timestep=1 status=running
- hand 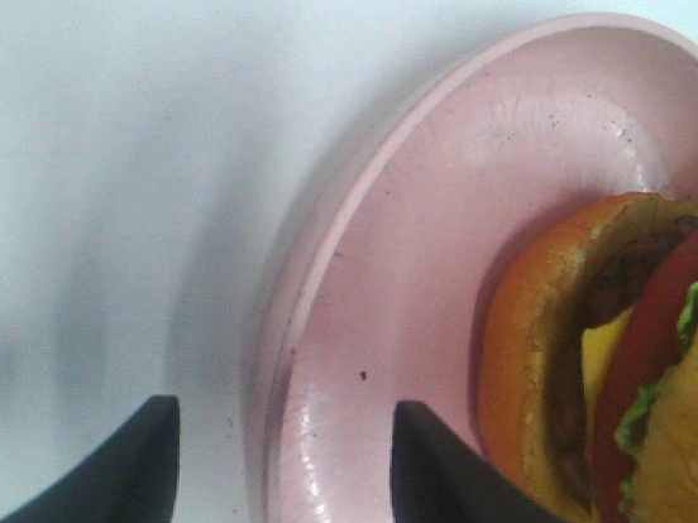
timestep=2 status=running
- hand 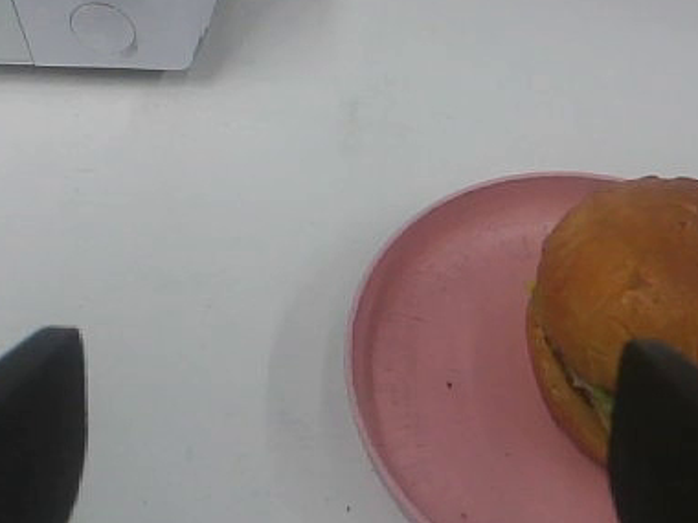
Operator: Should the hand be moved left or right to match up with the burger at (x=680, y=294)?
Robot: Right.
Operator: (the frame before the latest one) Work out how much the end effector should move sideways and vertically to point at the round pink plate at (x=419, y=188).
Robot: Right by 3.4cm; up by 3.5cm.
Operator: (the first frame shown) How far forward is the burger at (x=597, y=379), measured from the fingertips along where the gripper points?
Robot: 3.7cm.
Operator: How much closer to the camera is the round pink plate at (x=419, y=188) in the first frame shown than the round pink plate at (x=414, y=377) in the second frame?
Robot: 24.1cm.
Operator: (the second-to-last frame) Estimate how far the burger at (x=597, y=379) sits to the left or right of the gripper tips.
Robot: Right by 7.7cm.
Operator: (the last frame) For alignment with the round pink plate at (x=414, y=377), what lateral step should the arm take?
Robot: Right by 2.9cm.
